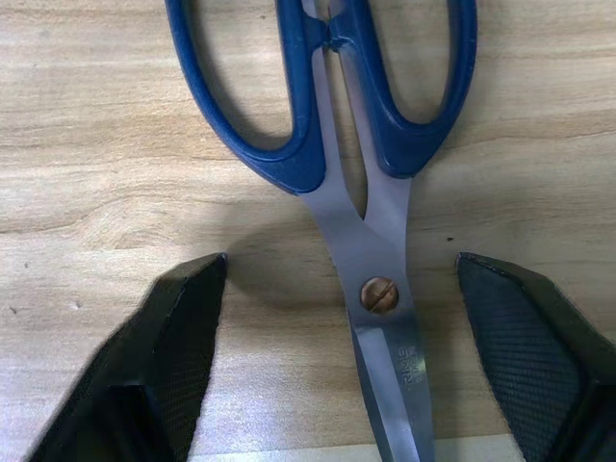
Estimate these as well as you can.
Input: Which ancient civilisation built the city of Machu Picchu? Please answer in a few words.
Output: The Inca civilisation
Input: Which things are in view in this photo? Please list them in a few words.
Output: Scissors, wood-grain surface, two dark gripper fingers
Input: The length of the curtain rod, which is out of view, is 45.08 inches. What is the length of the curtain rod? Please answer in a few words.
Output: 45.08 inches
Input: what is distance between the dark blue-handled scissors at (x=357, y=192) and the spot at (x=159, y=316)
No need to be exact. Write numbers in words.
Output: Six centimetres
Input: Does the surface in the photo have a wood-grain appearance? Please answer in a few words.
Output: Yes, it does.
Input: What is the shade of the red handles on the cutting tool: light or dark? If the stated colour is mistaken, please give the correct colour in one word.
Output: Blue
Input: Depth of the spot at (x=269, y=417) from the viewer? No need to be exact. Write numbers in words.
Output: Ten centimetres
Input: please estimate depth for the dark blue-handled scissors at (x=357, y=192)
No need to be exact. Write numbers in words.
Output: Ten centimetres
